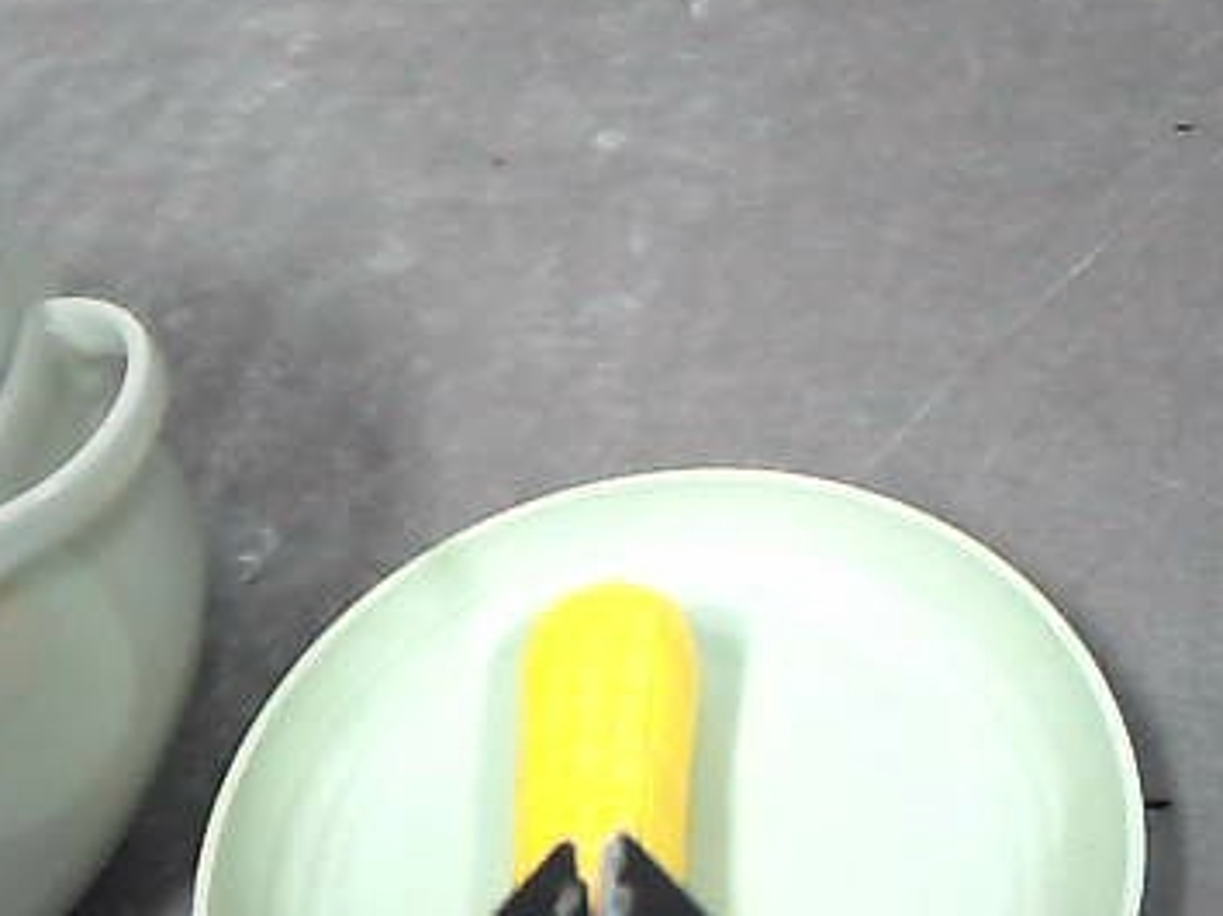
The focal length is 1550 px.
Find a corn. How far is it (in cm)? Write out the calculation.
Location: (609, 706)
Edge pixels: (522, 736), (688, 744)
Size in the image = sqrt((688 - 522)**2 + (744 - 736)**2) = 166 px
Physical size ~ 3.6 cm
Distance = focal length * physical size / size in the image = 1550 * 3.6 / 166 = 33.6 cm
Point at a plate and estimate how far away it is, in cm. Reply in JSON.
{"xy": [917, 758], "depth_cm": 35.0}
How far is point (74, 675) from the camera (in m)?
0.327
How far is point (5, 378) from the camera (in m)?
0.308
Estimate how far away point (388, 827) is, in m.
0.368
